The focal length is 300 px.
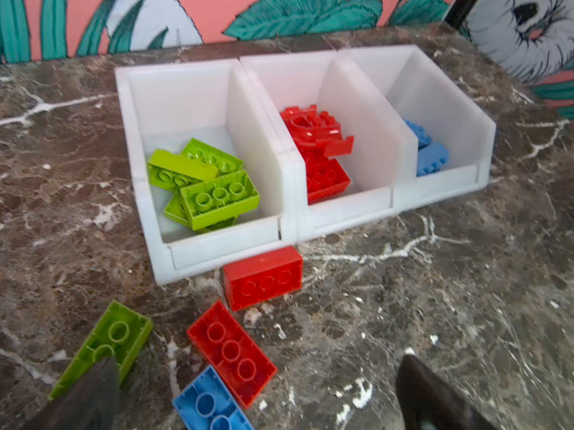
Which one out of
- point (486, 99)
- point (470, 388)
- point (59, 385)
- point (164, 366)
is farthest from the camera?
point (486, 99)

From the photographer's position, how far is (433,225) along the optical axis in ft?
1.155

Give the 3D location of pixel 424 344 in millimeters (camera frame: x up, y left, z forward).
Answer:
(-104, -116, 278)

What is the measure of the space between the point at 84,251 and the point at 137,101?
0.141m

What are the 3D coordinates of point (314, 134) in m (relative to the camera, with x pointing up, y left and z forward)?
(0.082, -0.028, 0.322)

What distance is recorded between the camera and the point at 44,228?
241 millimetres

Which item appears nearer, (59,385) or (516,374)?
(59,385)

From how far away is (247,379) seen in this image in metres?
0.207

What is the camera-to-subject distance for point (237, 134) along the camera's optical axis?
1.046ft

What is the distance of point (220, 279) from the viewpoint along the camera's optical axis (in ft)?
0.852

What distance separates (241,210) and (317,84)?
0.619 feet

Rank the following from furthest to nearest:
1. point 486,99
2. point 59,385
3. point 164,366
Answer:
point 486,99
point 164,366
point 59,385

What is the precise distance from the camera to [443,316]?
297mm

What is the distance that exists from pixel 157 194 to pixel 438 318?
0.946ft

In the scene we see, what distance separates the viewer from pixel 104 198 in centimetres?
27.0

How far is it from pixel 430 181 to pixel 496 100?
32.1 centimetres

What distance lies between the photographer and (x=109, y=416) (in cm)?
8.7

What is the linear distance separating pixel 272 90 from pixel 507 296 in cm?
31.5

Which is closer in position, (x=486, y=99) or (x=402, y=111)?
(x=402, y=111)

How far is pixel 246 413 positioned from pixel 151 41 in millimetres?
469

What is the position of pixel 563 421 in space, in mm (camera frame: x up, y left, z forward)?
(-156, -221, 276)

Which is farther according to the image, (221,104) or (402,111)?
(402,111)

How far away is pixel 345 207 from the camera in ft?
0.916
